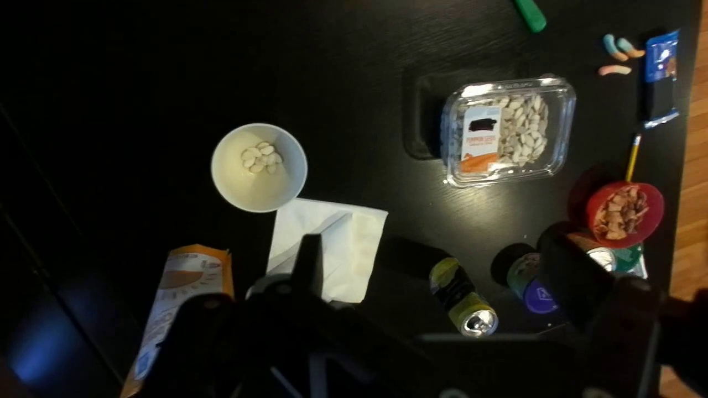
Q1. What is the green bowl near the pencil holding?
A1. The bowl is red, not green; it holds brownish pieces.

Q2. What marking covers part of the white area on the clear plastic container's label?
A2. A dark scribbled-looking patch covers part of the label's white area.

Q3. In this picture, how far from the camera is the spot at pixel column 19, row 331? A rough figure will do.
A3. I'd estimate 0.62 metres.

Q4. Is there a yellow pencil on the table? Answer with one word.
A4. Yes

